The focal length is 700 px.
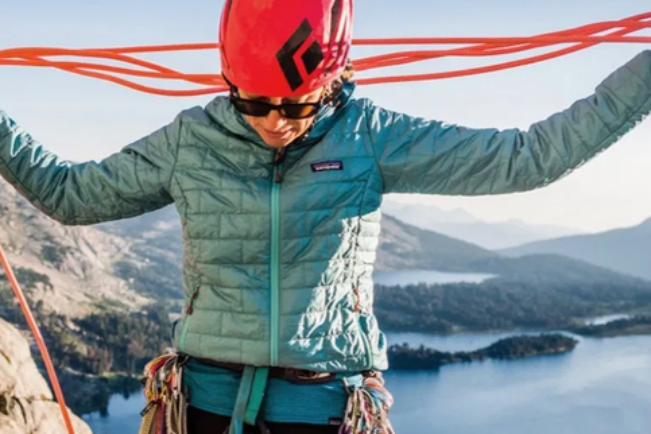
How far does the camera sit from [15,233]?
51821mm

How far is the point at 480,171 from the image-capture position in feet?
7.41

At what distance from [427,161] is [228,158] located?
0.65m

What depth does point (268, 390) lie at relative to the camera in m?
2.32

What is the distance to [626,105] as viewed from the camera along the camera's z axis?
217cm

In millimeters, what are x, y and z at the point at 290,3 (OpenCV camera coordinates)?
(-102, -622, 2022)

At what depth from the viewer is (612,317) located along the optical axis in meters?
69.0

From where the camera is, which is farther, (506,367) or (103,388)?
(506,367)

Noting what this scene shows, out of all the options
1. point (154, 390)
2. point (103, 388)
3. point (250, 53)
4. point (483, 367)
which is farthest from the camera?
point (483, 367)

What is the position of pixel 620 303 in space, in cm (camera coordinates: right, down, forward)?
(3017, 888, 7091)

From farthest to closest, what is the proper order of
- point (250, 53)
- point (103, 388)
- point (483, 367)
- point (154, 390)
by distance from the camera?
point (483, 367) → point (103, 388) → point (154, 390) → point (250, 53)

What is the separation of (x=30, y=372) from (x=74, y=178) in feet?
19.1

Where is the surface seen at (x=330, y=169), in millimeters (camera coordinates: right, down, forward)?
(18, -155, 2253)

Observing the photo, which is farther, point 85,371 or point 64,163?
point 85,371

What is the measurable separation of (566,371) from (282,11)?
6418 cm

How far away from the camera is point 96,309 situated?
55.2 meters

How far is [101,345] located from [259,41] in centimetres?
5013

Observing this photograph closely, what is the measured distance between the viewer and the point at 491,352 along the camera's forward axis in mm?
60400

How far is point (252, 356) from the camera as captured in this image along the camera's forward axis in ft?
7.35

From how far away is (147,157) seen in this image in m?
2.42

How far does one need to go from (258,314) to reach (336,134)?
63 centimetres

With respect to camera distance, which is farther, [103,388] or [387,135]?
[103,388]

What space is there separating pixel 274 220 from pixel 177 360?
64 cm
